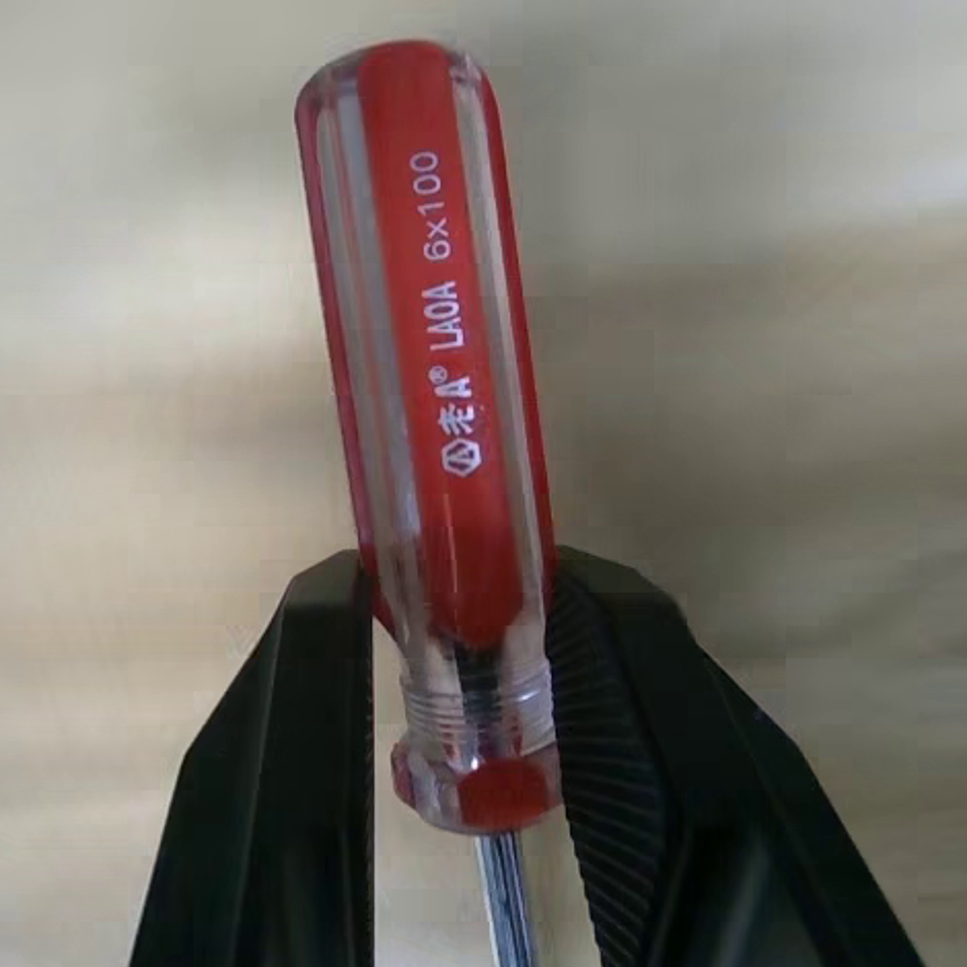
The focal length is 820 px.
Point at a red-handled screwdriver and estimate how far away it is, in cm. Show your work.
Location: (431, 389)
Endpoints: (359, 527), (549, 501)
Span in pixels = sqrt((549 - 359)^2 + (527 - 501)^2) = 192 px
True span ≈ 2.1 cm
Depth = focal length * true span / span in pixels = 820 * 2.1 / 192 = 9.0 cm
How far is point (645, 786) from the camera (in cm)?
6.3
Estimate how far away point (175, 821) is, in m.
0.062
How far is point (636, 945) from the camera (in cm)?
6.6
